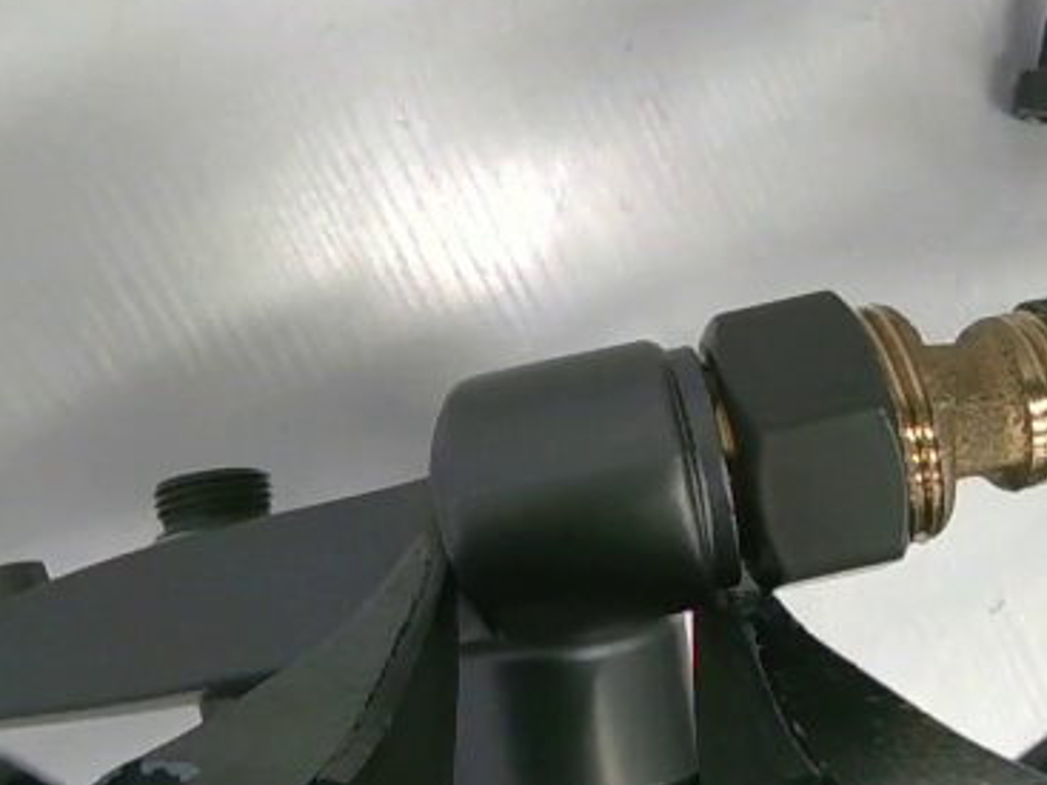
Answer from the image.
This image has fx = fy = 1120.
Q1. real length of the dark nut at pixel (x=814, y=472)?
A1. roughly 3.1 centimetres

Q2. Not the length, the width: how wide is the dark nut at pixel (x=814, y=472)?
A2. roughly 1.7 centimetres

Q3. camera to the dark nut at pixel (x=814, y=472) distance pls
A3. roughly 11.8 centimetres

